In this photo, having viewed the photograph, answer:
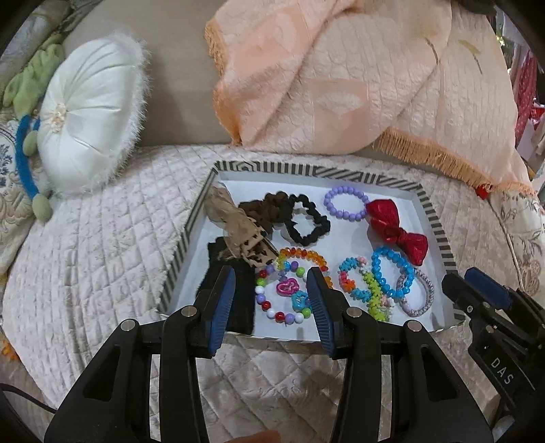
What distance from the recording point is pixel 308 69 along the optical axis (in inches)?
11.01

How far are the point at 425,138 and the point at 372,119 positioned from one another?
12.2cm

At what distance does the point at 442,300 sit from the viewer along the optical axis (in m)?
0.183

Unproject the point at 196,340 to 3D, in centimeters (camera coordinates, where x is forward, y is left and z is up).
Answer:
(6.5, 2.7, -4.3)

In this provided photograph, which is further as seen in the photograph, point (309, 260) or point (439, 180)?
point (439, 180)

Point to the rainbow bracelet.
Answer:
[303, 257]

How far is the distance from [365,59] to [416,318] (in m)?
0.383

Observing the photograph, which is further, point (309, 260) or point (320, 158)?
point (320, 158)

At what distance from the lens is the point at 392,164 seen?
1.182ft

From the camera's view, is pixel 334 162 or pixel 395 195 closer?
pixel 395 195

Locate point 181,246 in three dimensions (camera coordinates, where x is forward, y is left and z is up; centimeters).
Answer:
(21.1, 9.5, -2.4)

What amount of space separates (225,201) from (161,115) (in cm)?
32.8

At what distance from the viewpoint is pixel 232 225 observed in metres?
0.207

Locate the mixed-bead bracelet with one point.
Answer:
(284, 295)

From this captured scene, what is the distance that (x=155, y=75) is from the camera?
0.320m

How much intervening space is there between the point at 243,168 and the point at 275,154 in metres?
0.099

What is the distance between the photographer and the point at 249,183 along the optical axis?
12.23 inches

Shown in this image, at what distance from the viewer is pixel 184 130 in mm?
420

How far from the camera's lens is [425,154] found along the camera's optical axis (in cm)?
31.5
